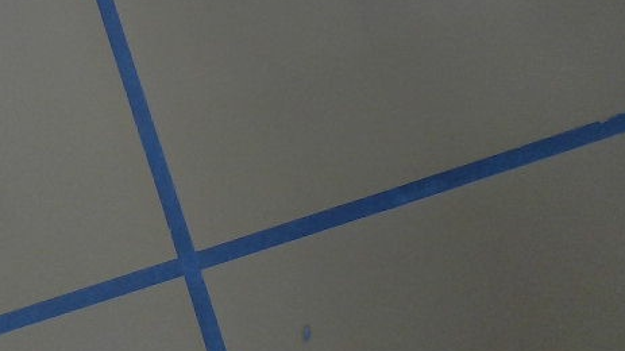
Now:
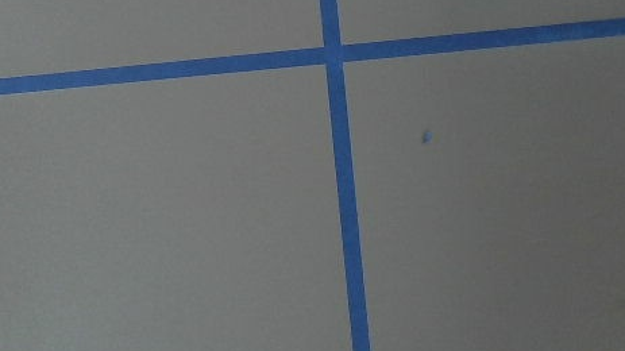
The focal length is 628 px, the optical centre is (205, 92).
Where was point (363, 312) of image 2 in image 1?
out of view
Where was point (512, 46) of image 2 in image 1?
[370, 216]
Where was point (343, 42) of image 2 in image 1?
[197, 248]
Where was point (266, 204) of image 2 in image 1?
out of view
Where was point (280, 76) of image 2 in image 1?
[139, 299]
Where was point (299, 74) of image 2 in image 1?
[158, 293]
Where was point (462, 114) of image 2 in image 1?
[337, 300]
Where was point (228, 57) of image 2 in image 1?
[81, 290]
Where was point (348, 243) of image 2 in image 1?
out of view
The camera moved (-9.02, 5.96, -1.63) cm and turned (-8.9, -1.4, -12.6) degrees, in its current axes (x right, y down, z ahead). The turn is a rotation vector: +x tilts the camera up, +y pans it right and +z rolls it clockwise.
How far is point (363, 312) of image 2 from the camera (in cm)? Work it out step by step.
Match in image 1: out of view, so can't triangulate
Estimated depth ≈ 36.8 cm
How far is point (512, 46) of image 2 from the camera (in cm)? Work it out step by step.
Match in image 1: (370, 216)
Lens distortion: small
Without the rotation = (370, 216) rotated by (8.9, 1.4, 12.6) degrees = (362, 152)
Disparity in x = 362 − 512 = -150 px
Pixels from centre = 362 − 205 = 157 px
Depth = (focal length × move right − pixels from centre × move ahead) / disparity = (628 × (-9.02) − 157 × (-1.63)) / (-150) = (-5664.56 − (-255.91)) / (-150) = -5408.65 / (-150) = 36.1 cm
